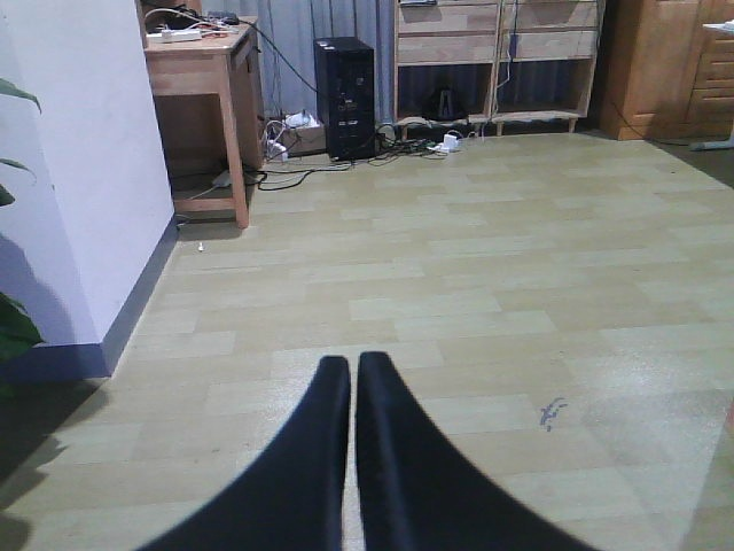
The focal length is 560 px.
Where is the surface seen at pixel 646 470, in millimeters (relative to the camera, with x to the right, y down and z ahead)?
(622, 464, 1225)

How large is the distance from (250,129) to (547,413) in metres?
2.173

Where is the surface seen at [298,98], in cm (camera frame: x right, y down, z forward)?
(-36.0, -98.6, 361.7)

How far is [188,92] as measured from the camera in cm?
215.2

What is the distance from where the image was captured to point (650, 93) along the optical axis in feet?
10.668

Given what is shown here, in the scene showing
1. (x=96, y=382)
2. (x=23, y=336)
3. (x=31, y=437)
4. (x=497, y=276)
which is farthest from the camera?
(x=497, y=276)

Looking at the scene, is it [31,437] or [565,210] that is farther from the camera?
[565,210]

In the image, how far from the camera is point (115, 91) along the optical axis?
5.577 ft

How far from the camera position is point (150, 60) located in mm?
2082

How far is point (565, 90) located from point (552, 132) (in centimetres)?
38.0

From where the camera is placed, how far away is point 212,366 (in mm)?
1577

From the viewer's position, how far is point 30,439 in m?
1.355

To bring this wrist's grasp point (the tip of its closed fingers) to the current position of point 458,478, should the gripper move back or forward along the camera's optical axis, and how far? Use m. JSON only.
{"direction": "back", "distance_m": 0.047}

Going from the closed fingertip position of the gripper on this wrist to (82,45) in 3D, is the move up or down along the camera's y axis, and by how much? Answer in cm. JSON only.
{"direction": "up", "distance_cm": 56.8}

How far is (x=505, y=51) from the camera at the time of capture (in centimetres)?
325.8

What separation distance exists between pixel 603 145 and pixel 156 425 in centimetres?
290.6

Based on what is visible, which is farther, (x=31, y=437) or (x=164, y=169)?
(x=164, y=169)

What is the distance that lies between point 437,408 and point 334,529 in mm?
1408

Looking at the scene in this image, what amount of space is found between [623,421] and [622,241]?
1030 millimetres

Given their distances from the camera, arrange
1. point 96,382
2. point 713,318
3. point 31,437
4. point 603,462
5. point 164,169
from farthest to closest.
point 164,169 → point 713,318 → point 96,382 → point 31,437 → point 603,462

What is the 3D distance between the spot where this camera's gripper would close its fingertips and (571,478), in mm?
1265

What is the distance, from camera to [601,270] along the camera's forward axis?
2.001 metres

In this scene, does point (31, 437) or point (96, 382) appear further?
point (96, 382)

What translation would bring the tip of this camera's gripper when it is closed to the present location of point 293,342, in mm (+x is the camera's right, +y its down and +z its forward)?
(-183, 235, 1547)

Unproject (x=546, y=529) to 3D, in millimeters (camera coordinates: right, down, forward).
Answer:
(20, 30, 61)

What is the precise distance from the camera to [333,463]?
0.252 ft

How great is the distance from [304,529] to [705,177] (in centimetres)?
324.2
